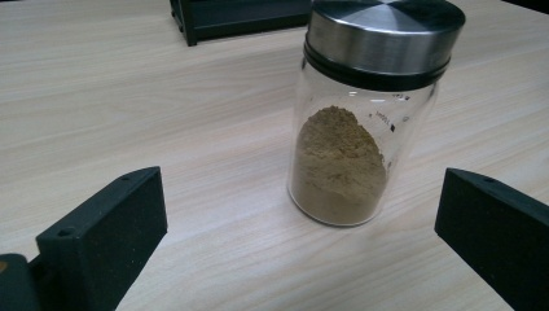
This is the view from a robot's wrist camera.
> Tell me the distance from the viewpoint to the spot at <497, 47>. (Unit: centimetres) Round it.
41cm
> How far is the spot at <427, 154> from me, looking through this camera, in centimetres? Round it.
25cm
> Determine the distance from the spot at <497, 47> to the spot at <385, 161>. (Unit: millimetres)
401mm
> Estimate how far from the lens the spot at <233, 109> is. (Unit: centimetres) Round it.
29cm
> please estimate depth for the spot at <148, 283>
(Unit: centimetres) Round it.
17cm
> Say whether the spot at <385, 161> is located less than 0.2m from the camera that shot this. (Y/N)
Y
